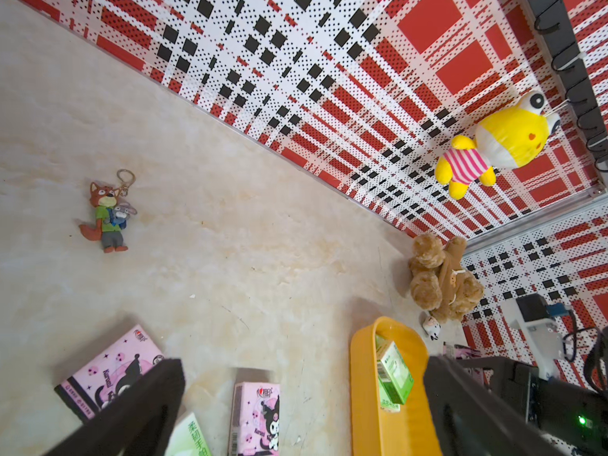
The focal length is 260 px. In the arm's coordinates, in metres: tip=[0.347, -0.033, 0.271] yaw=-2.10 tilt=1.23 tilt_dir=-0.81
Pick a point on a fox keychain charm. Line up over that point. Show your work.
Fox keychain charm: pixel (108, 211)
Going straight down, the gripper lands at: (135, 416)
Gap right in the picture ≈ -0.097 m
Gap up in the picture ≈ 0.175 m
Picture right, in the arm's axes = (cos(yaw), sin(yaw)) = (cos(-2.10), sin(-2.10)) = (-0.505, -0.863)
Picture up, in the arm's axes = (-sin(yaw), cos(yaw)) = (0.863, -0.505)
Move = gap right × picture right + gap up × picture up = -0.097 × (-0.505, -0.863) + 0.175 × (0.863, -0.505) = (0.200, -0.005) m
New position = tip + move = (0.347, -0.033) + (0.200, -0.005) = (0.547, -0.038) m
Distance to move = √(0.200² + (-0.005)²) = 0.200 m
Lined up before moving (within 0.02 m)? 0.200 ≥ 0.02, so no
